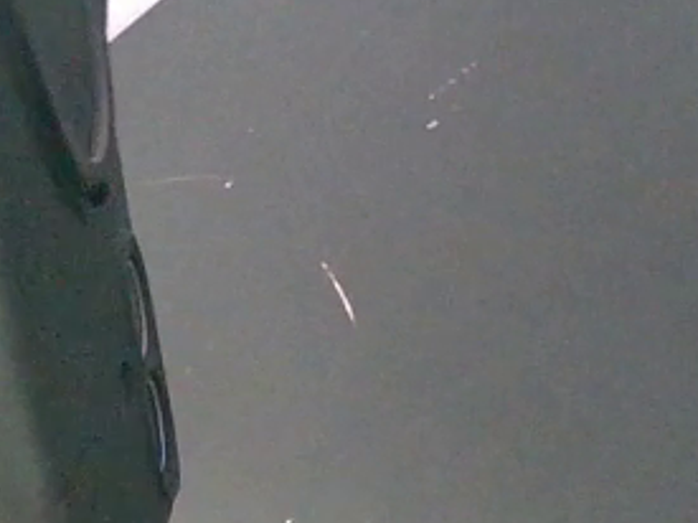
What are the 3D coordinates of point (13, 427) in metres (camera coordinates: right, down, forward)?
(-0.031, 0.015, 0.089)

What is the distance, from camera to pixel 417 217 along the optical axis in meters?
0.474

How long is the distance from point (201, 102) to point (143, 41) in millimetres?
101

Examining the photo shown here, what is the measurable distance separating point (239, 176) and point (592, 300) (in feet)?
0.719

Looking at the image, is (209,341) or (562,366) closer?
(562,366)

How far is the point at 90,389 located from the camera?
104 millimetres

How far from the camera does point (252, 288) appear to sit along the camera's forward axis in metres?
0.490

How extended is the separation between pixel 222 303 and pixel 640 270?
0.653 feet

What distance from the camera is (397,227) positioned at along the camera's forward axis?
1.559 ft

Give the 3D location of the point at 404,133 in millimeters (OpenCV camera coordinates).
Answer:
(27, -63, 513)

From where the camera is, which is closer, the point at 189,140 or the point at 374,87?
the point at 374,87

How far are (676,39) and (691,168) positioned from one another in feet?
0.261

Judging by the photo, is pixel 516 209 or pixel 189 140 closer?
pixel 516 209

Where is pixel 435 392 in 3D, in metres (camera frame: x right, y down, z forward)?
(0.035, 0.054, 0.409)

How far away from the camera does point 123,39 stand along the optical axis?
27.10 inches

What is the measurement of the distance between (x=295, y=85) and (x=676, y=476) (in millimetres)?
321

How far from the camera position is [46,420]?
0.091m

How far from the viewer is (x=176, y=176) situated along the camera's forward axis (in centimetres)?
57.0

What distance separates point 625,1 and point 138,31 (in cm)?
33.0

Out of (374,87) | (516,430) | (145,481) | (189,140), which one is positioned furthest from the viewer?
(189,140)

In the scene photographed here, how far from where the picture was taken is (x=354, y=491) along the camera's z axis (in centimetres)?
39.4

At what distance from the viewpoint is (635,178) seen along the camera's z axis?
0.436m

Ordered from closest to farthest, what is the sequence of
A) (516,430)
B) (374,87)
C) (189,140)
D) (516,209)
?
(516,430) < (516,209) < (374,87) < (189,140)
